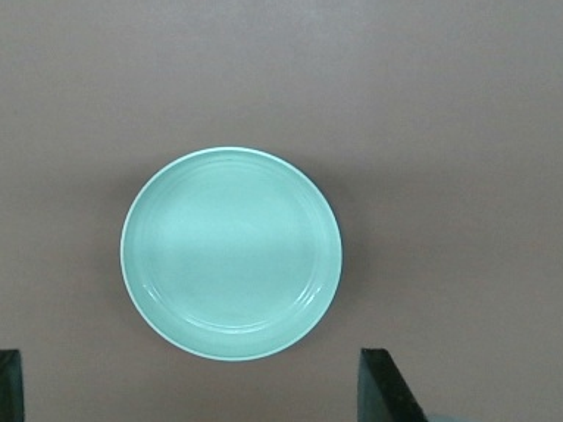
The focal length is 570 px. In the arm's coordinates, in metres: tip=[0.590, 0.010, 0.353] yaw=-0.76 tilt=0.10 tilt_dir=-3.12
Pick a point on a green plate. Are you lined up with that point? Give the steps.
Green plate: at (231, 238)
Spot straight below the gripper: (243, 156)
Offset right in the picture ≈ -0.013 m
Offset up in the picture ≈ -0.078 m
Picture right, in the arm's axes = (cos(yaw), sin(yaw)) = (cos(-0.76), sin(-0.76)) = (0.725, -0.689)
Picture up, in the arm's axes = (-sin(yaw), cos(yaw)) = (0.689, 0.725)
Move = offset right × picture right + offset up × picture up = -0.013 × (0.725, -0.689) + (-0.078) × (0.689, 0.725) = (-0.063, -0.048) m
New position = tip + move = (0.590, 0.010) + (-0.063, -0.048) = (0.527, -0.038) m
Distance to move = √((-0.063)² + (-0.048)²) = 0.079 m
Lined up (within 0.02 m)? 0.079 ≥ 0.02, so no
